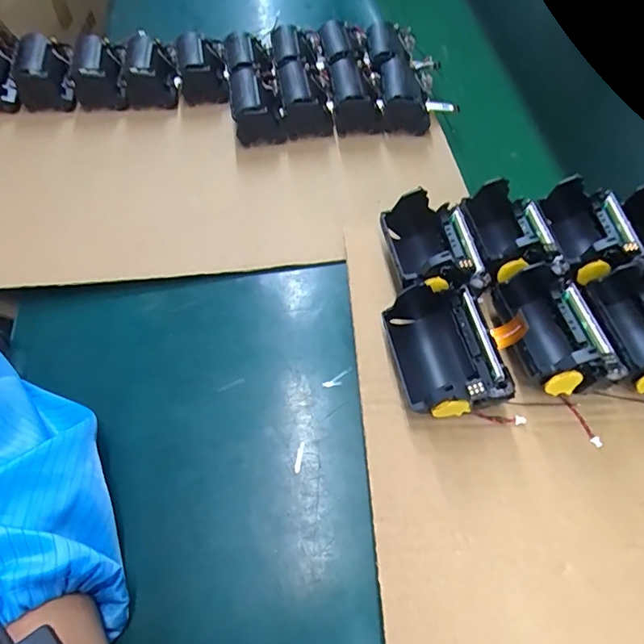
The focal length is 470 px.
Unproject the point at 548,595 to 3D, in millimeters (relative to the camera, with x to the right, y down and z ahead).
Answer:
(106, 128, 220)

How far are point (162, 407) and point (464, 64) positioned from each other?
1.604 ft

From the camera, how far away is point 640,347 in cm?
28.5

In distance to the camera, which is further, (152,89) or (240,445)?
(152,89)

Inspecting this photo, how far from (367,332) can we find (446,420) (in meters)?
0.070

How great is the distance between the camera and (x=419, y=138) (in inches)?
17.65

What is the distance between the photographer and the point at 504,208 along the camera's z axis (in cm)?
32.6

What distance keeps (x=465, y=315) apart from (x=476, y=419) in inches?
2.30

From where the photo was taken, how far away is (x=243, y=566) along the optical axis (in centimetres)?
27.4

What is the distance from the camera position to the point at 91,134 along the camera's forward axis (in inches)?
16.78

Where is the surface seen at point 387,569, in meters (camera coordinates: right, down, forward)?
(0.031, 0.117, 0.221)

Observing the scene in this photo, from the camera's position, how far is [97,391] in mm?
340

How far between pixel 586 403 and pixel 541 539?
8.5 cm

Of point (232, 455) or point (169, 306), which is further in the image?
point (169, 306)

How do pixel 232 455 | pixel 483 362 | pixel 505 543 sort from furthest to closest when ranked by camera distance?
1. pixel 232 455
2. pixel 483 362
3. pixel 505 543

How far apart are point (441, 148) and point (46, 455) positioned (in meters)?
0.400

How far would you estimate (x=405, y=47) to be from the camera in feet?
1.574

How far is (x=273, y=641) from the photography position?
0.837 feet

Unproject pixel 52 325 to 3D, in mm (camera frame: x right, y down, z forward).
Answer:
(-212, 3, 369)

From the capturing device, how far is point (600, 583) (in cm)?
22.3

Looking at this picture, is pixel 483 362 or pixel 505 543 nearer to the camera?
pixel 505 543

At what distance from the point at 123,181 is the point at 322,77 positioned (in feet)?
0.707

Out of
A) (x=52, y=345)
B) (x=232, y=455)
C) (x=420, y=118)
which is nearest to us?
(x=232, y=455)
